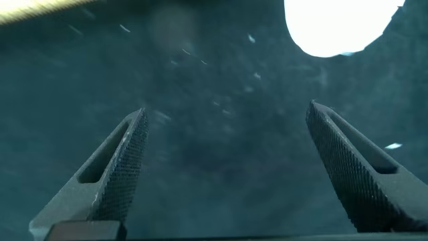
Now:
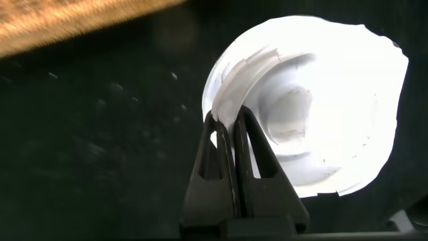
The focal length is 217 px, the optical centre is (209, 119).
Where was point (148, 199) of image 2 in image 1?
[211, 177]
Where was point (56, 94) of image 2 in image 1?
[127, 49]
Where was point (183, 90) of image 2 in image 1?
[262, 54]
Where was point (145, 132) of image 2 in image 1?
[217, 100]
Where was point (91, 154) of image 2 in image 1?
[157, 122]
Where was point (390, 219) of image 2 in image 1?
out of view
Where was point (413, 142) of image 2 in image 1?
out of view
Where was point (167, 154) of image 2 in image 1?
[236, 128]
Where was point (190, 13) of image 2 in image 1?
out of view
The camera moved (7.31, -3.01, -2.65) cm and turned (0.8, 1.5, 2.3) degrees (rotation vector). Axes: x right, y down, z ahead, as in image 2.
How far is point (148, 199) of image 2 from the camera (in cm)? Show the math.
In image 1: (211, 177)
Lens distortion: small
Without the rotation = (211, 177) rotated by (-0.8, -1.5, -2.3) degrees = (208, 180)
Parallax in x = 208 − 148 = 60 px
Pixels from centre = 208 − 209 = -1 px
Depth = (focal length × move right − pixels from centre × move ahead) / parallax = (217 × 7.31 − (-1) × (-2.65)) / 60 = (1586.27 − 2.65) / 60 = 1583.62 / 60 = 26.4 cm
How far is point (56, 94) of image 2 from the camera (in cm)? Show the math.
In image 1: (127, 49)
Lens distortion: small
Without the rotation = (127, 49) rotated by (-0.8, -1.5, -2.3) degrees = (118, 55)
Parallax in x = 118 − 56 = 62 px
Pixels from centre = 118 − 209 = -91 px
Depth = (focal length × move right − pixels from centre × move ahead) / parallax = (217 × 7.31 − (-91) × (-2.65)) / 62 = (1586.27 − 241.15) / 62 = 1345.12 / 62 = 21.7 cm
